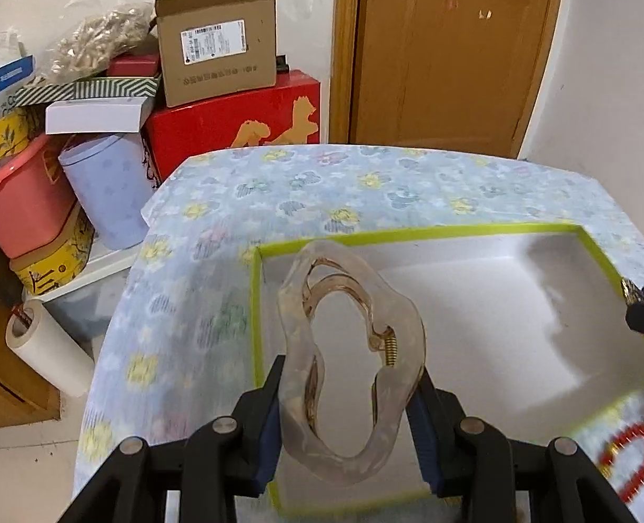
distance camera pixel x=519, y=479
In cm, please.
5.3
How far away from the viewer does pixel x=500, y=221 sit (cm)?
27.2
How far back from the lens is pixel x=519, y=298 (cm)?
20.5
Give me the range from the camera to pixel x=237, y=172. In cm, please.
32.3
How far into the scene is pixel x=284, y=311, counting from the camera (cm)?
11.4
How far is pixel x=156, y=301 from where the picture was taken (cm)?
20.7
